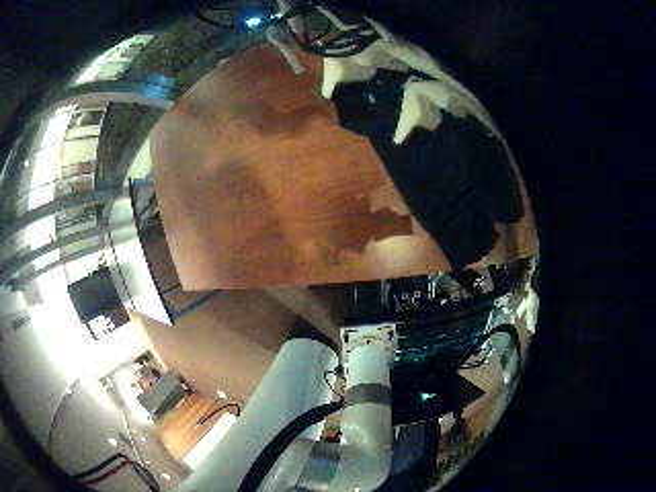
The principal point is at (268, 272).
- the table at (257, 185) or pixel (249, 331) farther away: pixel (249, 331)
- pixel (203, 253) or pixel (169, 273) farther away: pixel (169, 273)
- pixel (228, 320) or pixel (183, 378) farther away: pixel (183, 378)
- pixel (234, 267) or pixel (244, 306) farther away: pixel (244, 306)
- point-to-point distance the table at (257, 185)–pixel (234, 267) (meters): 0.18
